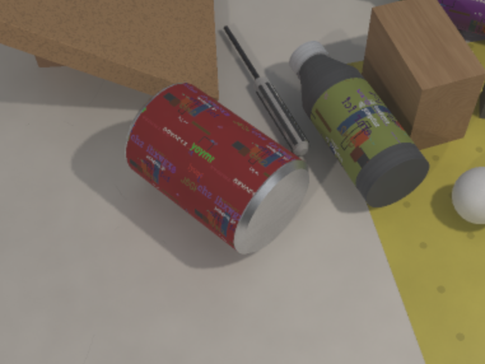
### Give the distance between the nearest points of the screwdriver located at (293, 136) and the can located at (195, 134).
0.032 metres

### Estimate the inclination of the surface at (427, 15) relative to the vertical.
90°

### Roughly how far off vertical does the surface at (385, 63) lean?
0°

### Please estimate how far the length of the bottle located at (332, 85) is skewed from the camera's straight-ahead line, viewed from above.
23°

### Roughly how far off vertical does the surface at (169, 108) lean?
84°

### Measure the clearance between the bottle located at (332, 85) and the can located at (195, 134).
0.032 metres

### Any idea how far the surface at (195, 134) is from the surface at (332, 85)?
0.115 metres

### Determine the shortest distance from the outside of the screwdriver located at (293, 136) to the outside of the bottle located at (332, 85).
0.010 metres

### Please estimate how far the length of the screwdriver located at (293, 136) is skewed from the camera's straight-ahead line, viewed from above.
22°

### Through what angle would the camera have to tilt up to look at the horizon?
55°

